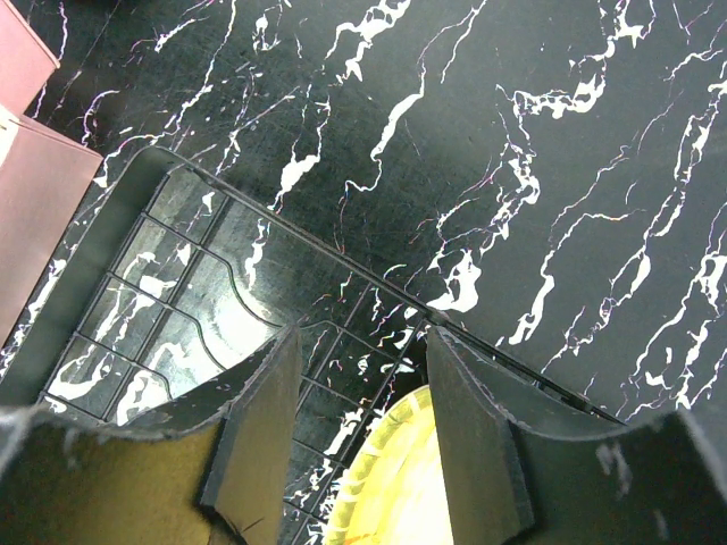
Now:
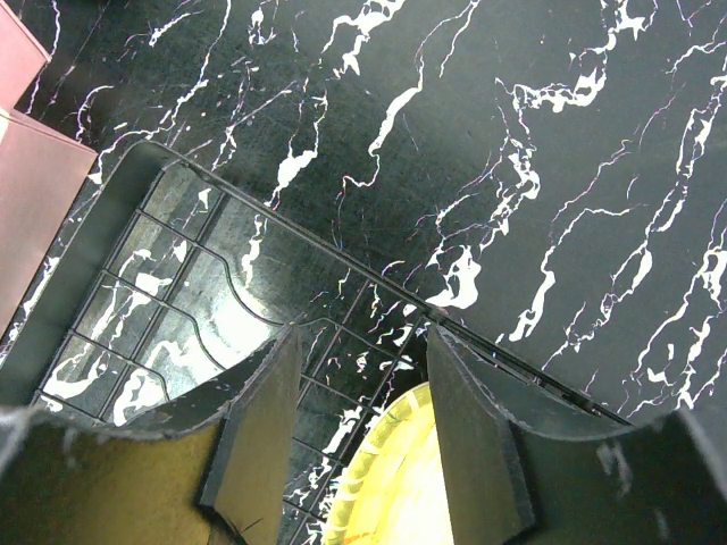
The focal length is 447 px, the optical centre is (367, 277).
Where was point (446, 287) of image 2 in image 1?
[447, 291]
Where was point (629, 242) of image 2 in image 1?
[628, 247]
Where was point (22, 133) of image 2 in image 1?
[30, 137]
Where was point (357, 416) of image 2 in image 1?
[358, 418]
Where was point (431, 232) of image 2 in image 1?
[431, 236]
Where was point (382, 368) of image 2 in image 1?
[383, 370]
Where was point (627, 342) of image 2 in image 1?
[626, 345]
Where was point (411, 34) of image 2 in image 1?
[413, 41]
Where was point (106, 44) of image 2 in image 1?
[112, 50]
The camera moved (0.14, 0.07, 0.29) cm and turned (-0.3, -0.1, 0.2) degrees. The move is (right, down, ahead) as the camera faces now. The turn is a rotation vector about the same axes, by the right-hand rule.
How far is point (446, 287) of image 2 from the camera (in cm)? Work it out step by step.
Same point in image 1: (447, 291)
Lens distortion: small
With the camera's turn undone = (447, 291) rotated by (0.3, 0.1, -0.2) degrees = (448, 288)
Shift in x = 448 − 446 = 2 px, too small to triangulate
Depth ≈ 28.1 cm
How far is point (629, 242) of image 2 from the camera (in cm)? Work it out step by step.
Same point in image 1: (628, 247)
Lens distortion: small
With the camera's turn undone = (628, 247) rotated by (0.3, 0.1, -0.2) degrees = (629, 244)
Shift in y = 244 − 242 = 2 px, too small to triangulate
Depth ≈ 29.8 cm
